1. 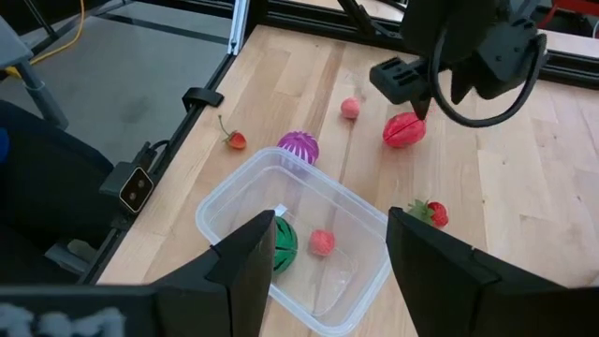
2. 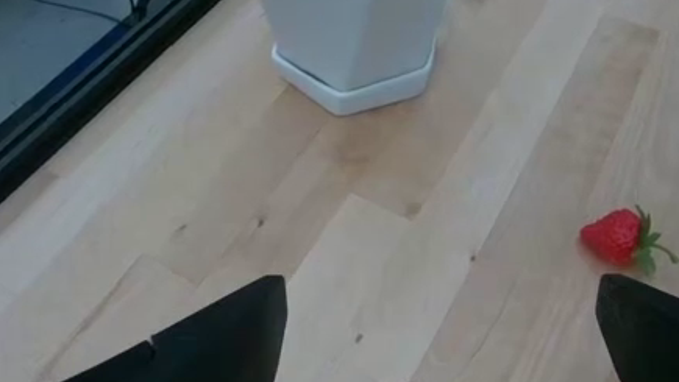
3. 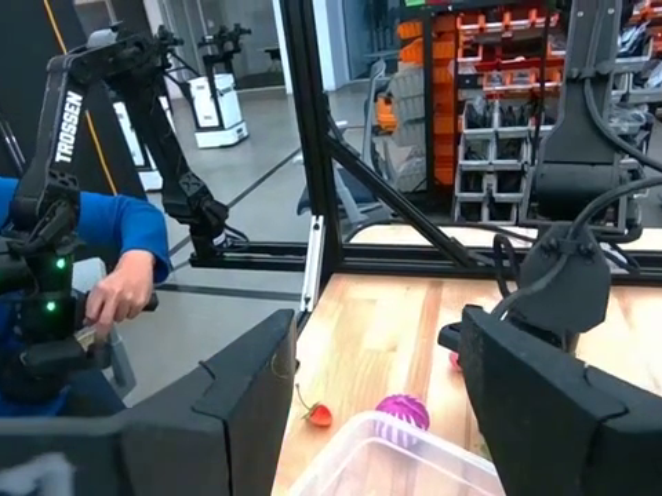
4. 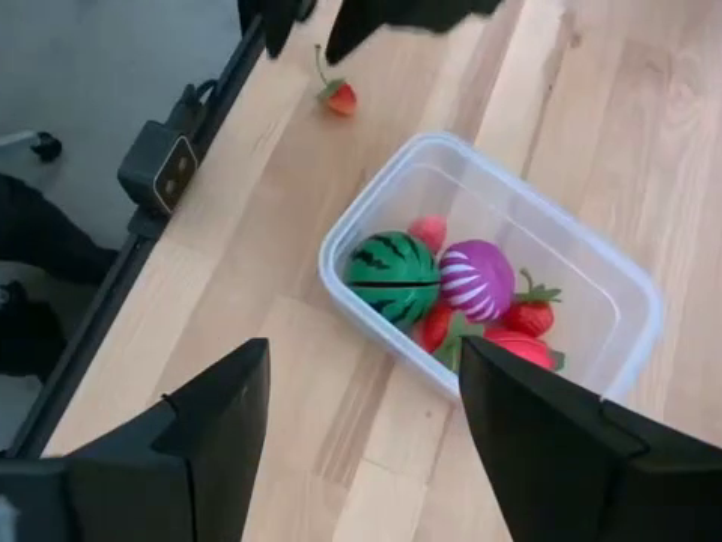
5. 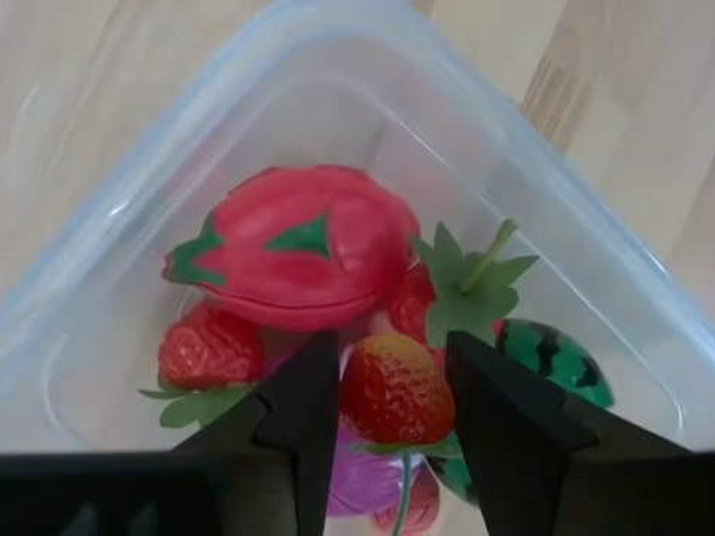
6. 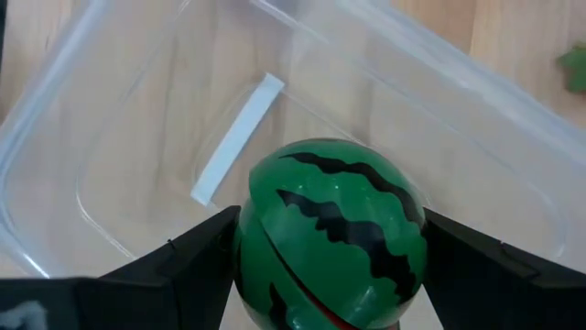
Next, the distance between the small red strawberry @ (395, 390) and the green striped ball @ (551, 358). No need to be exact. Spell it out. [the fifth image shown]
Six centimetres
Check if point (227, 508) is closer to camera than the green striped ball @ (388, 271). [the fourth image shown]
Yep
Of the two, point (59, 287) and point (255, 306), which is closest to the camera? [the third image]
Point (59, 287)
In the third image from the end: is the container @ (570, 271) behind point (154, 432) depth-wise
Yep
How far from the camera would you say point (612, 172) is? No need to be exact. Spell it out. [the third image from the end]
Forty centimetres
